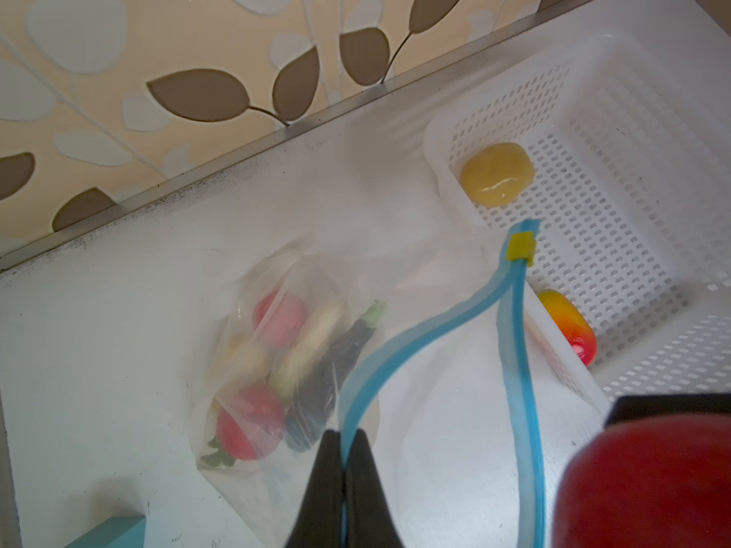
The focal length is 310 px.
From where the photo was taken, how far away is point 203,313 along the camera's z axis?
380 millimetres

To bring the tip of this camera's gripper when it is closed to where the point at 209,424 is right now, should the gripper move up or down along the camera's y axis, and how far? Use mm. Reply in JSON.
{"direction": "down", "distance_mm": 108}

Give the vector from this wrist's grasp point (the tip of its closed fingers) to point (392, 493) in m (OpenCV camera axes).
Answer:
(0.036, 0.176, 0.245)

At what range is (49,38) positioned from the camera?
0.814 ft

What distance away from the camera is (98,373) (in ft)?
1.19

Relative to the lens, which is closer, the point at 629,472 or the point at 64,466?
the point at 629,472

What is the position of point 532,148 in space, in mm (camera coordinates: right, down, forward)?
(225, -160, 432)

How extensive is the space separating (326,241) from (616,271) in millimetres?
359

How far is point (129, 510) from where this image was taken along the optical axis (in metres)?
0.33

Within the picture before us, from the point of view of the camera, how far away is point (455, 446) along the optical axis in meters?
0.35

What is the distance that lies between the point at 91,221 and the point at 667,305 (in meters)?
0.77

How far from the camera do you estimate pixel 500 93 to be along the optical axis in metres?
0.34

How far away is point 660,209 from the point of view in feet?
1.26

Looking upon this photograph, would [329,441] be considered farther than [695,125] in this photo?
No

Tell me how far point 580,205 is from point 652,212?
0.241 ft

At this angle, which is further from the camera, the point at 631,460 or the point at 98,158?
the point at 98,158

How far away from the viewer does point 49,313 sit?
378 millimetres

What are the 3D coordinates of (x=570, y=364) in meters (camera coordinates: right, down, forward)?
(0.174, 0.072, 0.273)

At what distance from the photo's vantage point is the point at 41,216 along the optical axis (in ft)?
1.28

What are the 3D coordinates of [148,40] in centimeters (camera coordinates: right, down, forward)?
(-21.5, -21.5, 28.6)

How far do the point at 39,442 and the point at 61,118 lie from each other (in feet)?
1.17

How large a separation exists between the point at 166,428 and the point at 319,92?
1.513 ft

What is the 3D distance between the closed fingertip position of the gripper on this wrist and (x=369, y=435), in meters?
0.28

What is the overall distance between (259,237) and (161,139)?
173 millimetres

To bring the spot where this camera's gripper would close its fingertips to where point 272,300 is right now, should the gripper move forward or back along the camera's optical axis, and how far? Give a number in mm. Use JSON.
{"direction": "forward", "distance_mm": 280}
